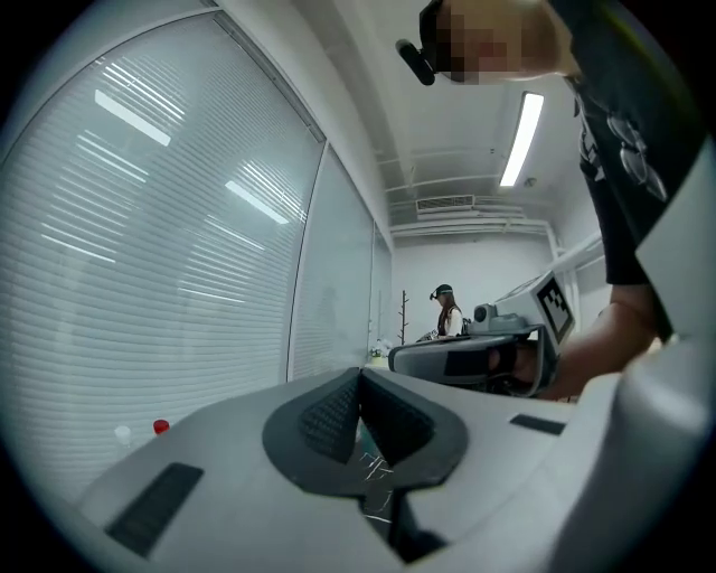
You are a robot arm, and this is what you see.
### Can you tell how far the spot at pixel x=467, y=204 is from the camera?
2066 millimetres

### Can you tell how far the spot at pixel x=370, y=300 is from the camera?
1768 millimetres

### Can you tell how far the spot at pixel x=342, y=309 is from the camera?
1198 millimetres

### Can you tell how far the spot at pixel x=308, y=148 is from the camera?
819 millimetres

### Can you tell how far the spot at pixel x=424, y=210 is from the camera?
2322 millimetres

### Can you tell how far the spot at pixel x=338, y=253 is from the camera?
1149 millimetres

